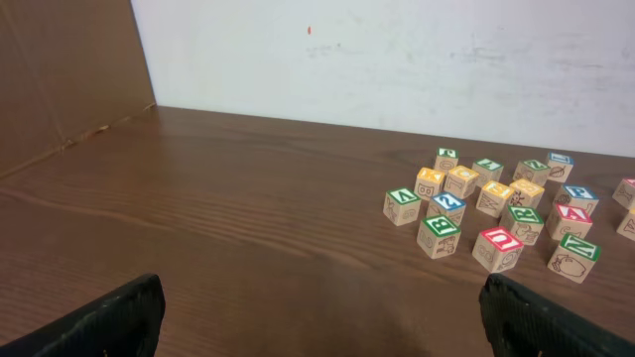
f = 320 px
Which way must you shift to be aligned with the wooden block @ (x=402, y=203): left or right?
right

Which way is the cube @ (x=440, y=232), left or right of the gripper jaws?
right

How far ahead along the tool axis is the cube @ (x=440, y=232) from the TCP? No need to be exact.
8 inches

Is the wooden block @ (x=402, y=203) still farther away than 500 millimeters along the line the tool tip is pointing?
no

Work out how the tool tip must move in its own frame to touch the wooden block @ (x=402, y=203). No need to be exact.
right 4 inches / down 4 inches / forward 9 inches

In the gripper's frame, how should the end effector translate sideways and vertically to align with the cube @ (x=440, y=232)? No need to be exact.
right 5 inches / down 5 inches

